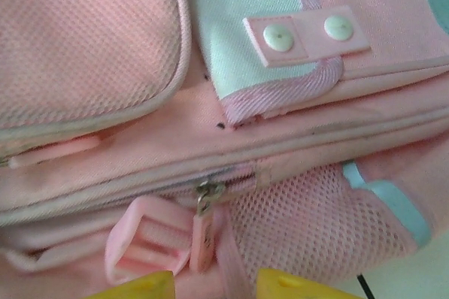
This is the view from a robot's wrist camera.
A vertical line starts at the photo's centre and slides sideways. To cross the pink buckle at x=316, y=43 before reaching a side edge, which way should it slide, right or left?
Right.
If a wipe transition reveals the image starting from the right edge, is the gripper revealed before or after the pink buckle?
After.
